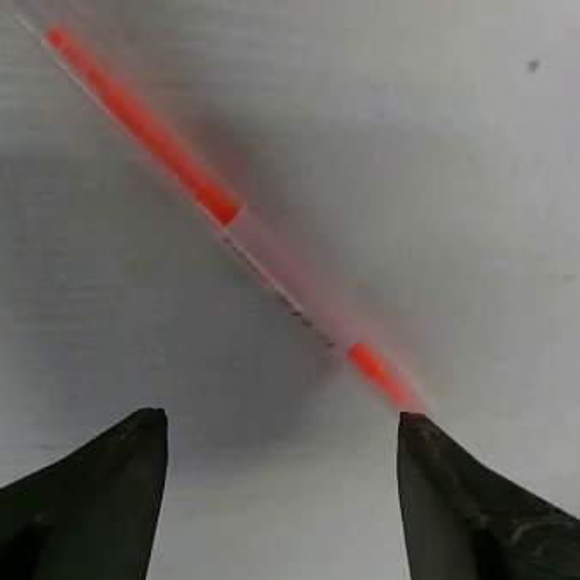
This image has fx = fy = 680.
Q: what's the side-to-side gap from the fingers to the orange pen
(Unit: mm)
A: left 35 mm
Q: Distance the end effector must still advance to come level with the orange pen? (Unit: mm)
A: approximately 33 mm
